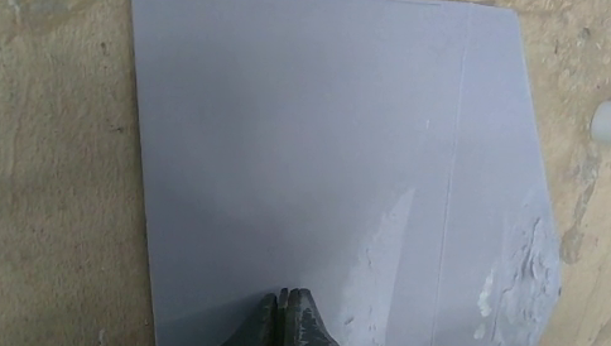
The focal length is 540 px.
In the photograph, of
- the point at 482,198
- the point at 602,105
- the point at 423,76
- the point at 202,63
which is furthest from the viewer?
the point at 602,105

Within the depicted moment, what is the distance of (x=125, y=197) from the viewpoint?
0.12 meters

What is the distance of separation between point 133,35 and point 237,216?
49mm

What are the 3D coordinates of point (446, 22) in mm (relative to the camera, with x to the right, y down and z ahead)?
(44, -47, 171)

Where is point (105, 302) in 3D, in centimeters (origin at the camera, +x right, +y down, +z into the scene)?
(-4.5, 2.9, 12.1)

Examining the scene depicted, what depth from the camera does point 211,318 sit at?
0.14 m

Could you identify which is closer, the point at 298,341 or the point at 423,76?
the point at 298,341

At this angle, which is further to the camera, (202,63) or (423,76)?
(423,76)

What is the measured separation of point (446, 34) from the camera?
172 millimetres

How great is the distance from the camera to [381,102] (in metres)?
0.16

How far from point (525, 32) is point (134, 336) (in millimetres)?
166

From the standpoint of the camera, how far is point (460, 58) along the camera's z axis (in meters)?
0.18

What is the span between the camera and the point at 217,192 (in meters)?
0.13

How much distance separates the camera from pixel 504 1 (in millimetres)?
186

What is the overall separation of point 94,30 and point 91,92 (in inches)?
0.47

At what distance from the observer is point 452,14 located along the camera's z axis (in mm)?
172

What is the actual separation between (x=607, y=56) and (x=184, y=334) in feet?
0.72

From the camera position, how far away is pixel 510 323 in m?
0.24

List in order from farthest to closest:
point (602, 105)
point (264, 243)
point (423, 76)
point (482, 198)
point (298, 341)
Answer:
point (602, 105) > point (482, 198) > point (423, 76) > point (264, 243) > point (298, 341)

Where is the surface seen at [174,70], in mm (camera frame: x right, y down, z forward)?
(-28, -22, 119)

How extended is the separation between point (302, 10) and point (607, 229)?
23.5 cm

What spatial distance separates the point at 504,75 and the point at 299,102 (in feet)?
0.30

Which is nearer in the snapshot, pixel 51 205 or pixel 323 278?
pixel 51 205
